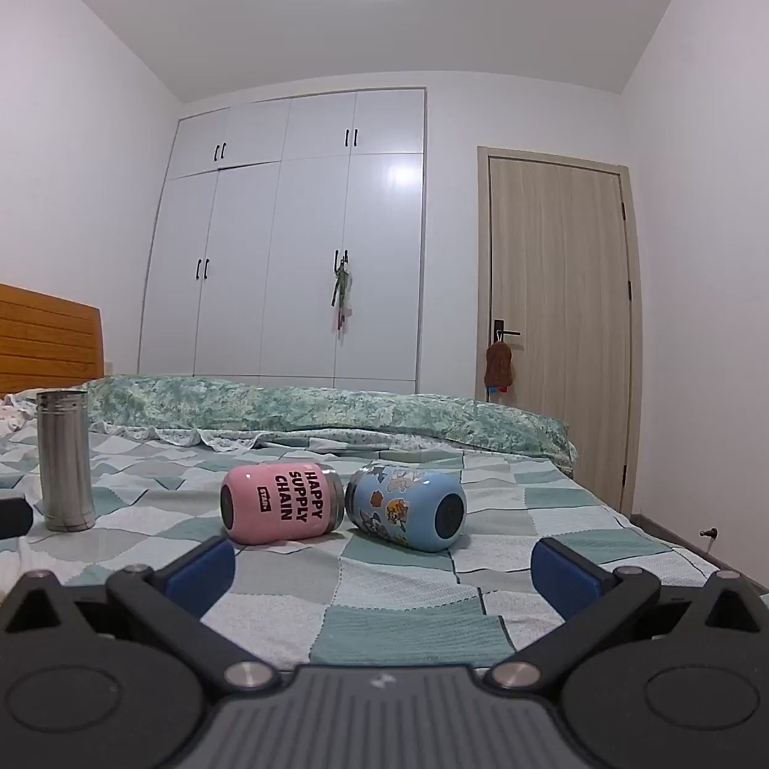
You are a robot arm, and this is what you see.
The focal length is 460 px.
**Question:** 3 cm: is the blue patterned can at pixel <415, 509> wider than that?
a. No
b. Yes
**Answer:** b

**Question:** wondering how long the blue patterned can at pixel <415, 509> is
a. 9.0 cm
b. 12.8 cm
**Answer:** b

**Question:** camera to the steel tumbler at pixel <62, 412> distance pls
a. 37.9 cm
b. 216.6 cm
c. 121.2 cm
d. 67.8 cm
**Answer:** a

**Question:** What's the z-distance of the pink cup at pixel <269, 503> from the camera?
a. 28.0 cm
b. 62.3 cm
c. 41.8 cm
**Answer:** c

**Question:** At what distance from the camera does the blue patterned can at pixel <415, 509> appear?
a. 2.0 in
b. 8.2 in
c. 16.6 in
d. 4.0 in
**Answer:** c

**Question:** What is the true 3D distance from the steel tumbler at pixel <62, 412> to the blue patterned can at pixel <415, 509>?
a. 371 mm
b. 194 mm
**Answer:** a

